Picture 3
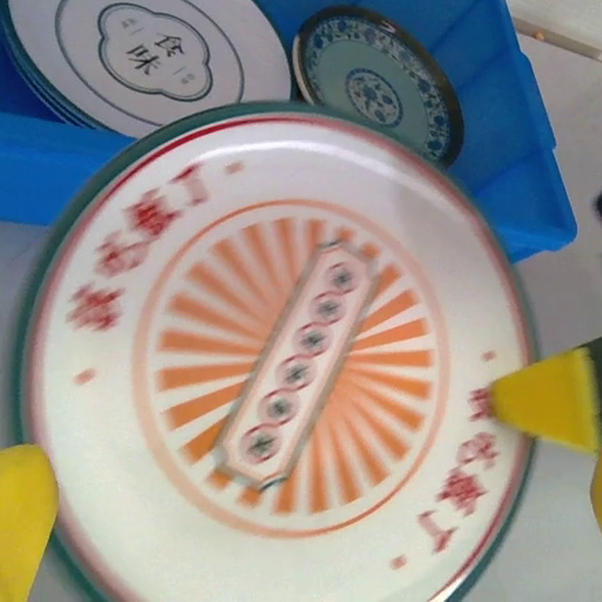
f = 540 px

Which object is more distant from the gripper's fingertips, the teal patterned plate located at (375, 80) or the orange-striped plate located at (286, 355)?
The teal patterned plate
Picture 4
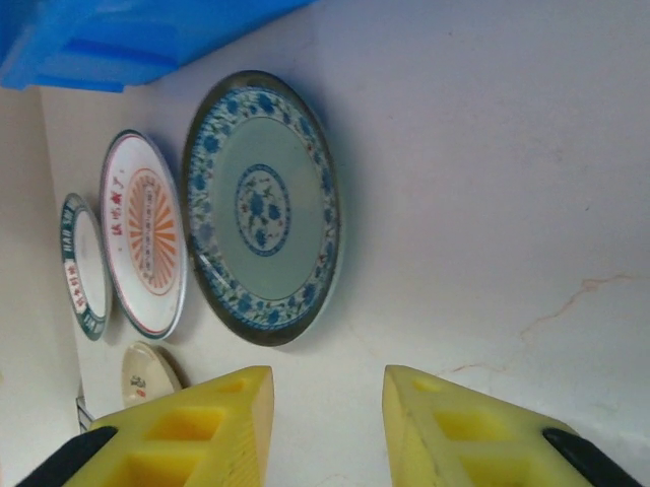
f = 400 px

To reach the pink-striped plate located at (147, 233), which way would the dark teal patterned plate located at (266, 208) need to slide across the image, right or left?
Left
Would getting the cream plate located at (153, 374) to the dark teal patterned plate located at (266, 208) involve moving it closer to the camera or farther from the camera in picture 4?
Closer
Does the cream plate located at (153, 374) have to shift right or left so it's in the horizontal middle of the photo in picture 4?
Right
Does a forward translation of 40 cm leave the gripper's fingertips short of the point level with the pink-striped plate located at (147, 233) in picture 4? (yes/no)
No
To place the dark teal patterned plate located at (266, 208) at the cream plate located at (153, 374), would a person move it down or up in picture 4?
Down
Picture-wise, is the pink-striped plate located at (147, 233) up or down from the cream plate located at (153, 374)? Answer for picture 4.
Up
